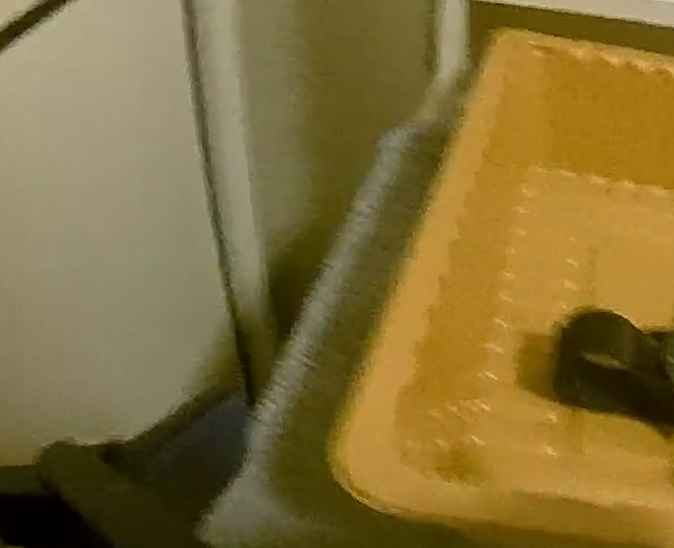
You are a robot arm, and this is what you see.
Give the 3D distance separating point (535, 16) and point (557, 219). [cm] Round it. 13 centimeters
Depth to point (535, 16), please. [cm] Round it. 41 centimeters
How far off is point (262, 193) from whoever took this picture (cm)? Round it. 62 centimeters
Pick the nearer of point (627, 538) and point (557, 219). Point (627, 538)
Say whether point (334, 299) is located less than 70 centimeters from the camera that shot this. Yes
Guess how far point (275, 343) is from the lens. [cm] Round it. 71 centimeters
How distant is point (671, 350) from point (334, 299) (cm)? Round it. 14 centimeters
